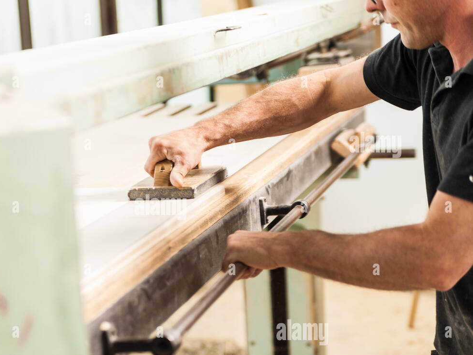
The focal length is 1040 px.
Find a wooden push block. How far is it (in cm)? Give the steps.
Position in the image: (169, 191)
Edge pixels: (128, 192), (227, 173)
Apparent size = √((227 - 128)² + (192 - 173)²) = 101 px
Actual size ≈ 19.3 cm
Distance from the camera = focal length · actual size / apparent size = 1040 · 19.3 / 101 = 198.7 cm
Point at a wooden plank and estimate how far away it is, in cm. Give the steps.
Position in the image: (198, 217)
Edge pixels: (83, 303), (361, 108)
Apparent size = √((361 - 83)² + (303 - 108)²) = 340 px
Actual size ≈ 60.0 cm
Distance from the camera = focal length · actual size / apparent size = 1040 · 60.0 / 340 = 183.5 cm
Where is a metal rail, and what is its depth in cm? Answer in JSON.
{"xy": [215, 291], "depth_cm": 171.7}
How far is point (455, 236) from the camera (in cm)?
176.8
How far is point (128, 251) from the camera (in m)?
1.709
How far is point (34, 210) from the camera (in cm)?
144.9
